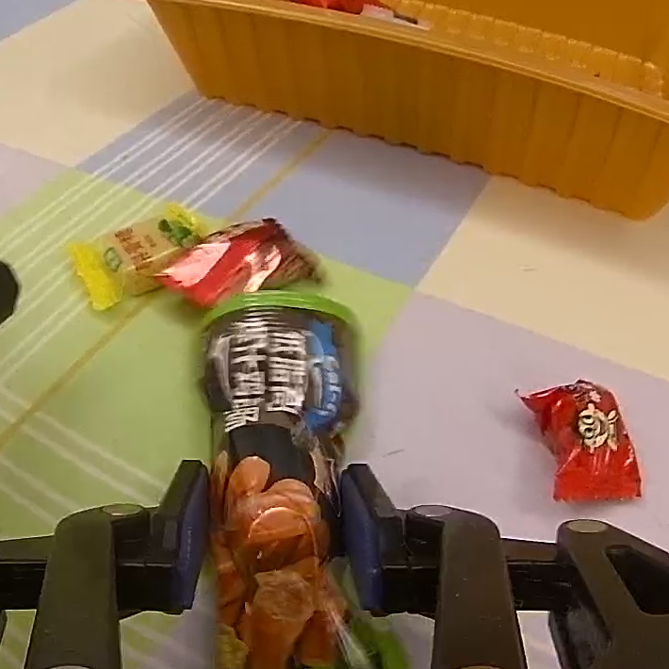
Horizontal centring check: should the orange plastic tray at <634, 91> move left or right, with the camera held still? Left.
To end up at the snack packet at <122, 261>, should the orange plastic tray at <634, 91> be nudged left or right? Left.
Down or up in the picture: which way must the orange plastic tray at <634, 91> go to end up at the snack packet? Down.
